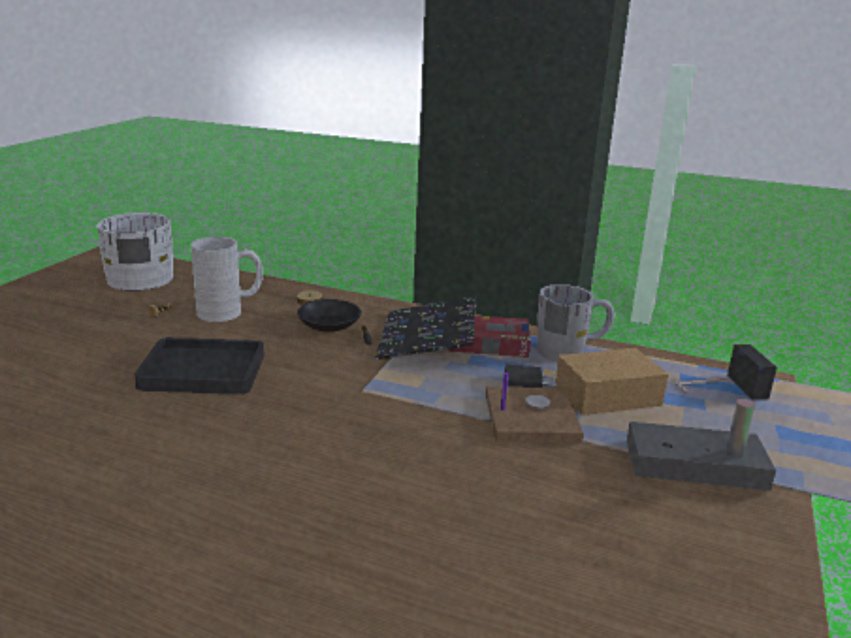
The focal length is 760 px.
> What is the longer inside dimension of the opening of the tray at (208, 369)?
Approximately 5.1in.
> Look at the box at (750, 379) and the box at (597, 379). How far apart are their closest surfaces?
Approximately 4.6in.
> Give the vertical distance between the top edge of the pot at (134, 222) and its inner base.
Approximately 3.8in.
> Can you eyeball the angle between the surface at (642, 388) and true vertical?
Approximately 0 deg.
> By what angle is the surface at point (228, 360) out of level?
Approximately 0 deg.
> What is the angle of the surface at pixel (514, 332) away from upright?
Approximately 88 deg.
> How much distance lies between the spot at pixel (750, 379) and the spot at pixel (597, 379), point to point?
Approximately 8.3in.
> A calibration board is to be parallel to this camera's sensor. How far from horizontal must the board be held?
Approximately 66 deg.
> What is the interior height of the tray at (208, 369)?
Approximately 0.5in.
